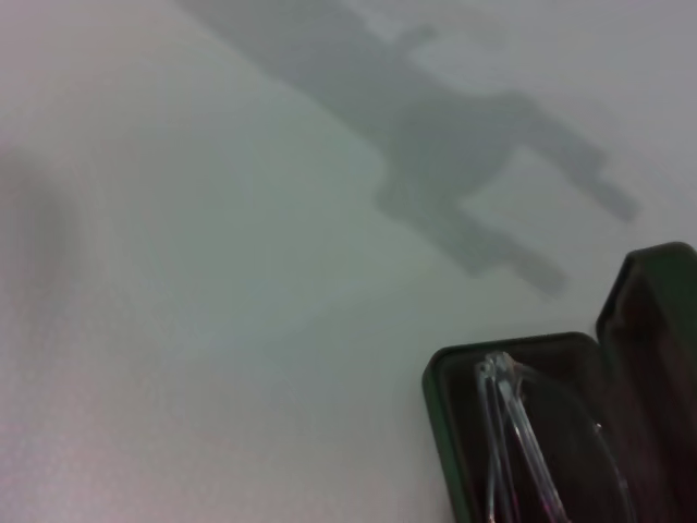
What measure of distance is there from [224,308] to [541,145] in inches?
6.74

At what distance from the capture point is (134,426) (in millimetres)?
217

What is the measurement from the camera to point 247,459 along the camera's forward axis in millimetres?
218

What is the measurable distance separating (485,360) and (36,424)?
5.99 inches

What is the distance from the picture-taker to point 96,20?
1.028 feet

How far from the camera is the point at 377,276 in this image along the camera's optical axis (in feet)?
0.865

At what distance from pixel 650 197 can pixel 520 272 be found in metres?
0.084

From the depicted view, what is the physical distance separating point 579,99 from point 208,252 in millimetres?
205

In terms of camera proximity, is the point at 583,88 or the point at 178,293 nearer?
the point at 178,293

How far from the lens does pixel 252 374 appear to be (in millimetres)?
234

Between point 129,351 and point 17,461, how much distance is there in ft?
0.154

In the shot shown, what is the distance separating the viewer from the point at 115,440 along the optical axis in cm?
21.4

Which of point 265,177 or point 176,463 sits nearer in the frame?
point 176,463

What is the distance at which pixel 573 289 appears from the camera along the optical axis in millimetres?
275

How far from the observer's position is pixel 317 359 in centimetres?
24.1

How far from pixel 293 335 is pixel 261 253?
38 millimetres

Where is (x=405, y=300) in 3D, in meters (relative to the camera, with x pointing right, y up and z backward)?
(0.020, -0.014, -0.260)

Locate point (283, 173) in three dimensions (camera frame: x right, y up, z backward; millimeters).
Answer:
(-31, 39, -283)

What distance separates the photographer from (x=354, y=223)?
0.903 ft

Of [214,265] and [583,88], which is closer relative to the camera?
[214,265]

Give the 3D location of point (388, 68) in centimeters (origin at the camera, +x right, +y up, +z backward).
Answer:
(1.6, 9.7, -32.7)
